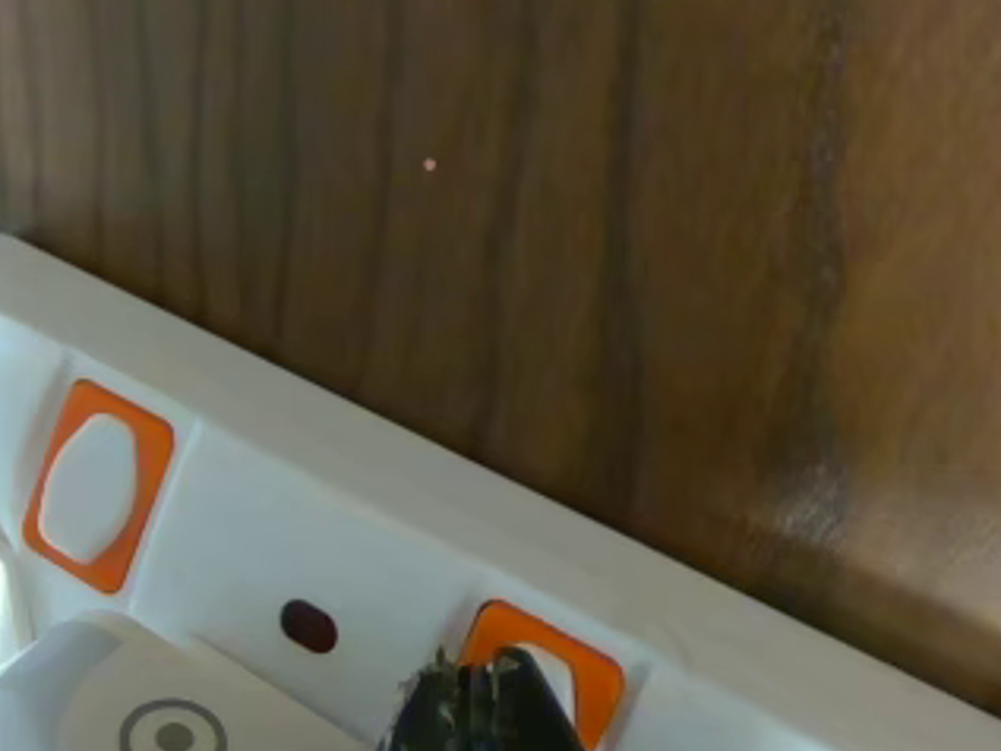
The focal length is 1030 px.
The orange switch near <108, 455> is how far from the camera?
Approximately 11.7cm.
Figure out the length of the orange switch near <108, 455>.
Approximately 2.1cm.
